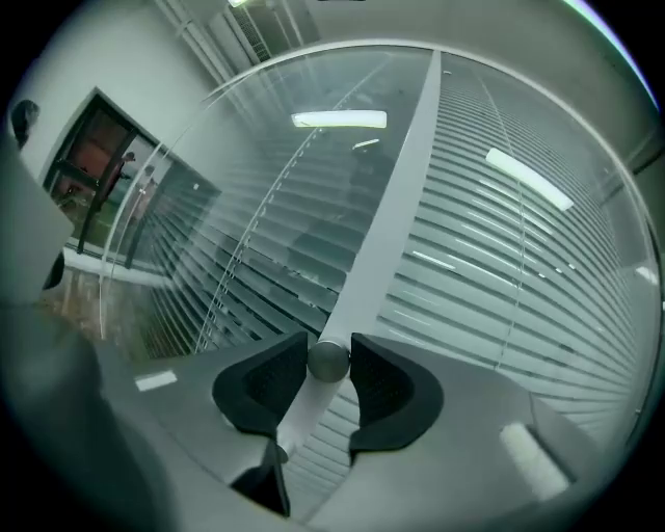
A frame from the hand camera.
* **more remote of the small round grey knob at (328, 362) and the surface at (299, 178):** The surface at (299, 178).
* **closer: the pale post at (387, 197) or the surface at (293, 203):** The pale post at (387, 197).
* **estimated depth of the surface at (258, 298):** 6.8 inches.
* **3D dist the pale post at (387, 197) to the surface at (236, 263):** 7.9 inches.
